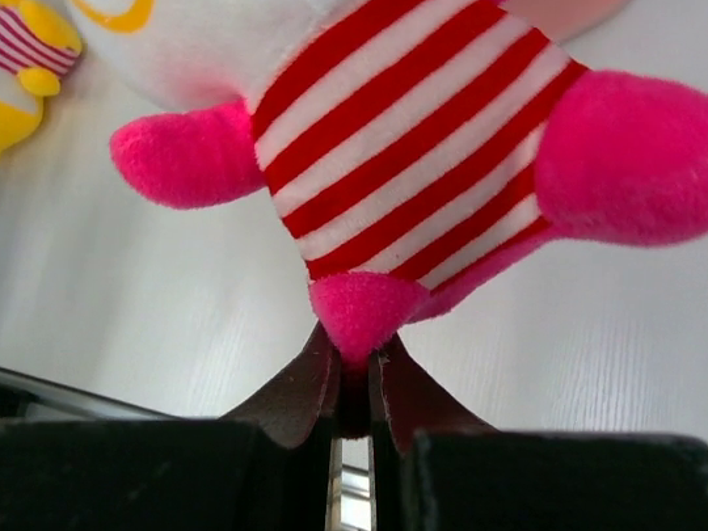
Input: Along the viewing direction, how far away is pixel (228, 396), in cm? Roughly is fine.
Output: 46 centimeters.
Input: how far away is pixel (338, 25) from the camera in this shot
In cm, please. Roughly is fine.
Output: 10 centimeters.
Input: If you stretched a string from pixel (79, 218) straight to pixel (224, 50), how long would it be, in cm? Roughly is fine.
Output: 51 centimeters.
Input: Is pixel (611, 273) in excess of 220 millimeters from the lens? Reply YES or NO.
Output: YES.
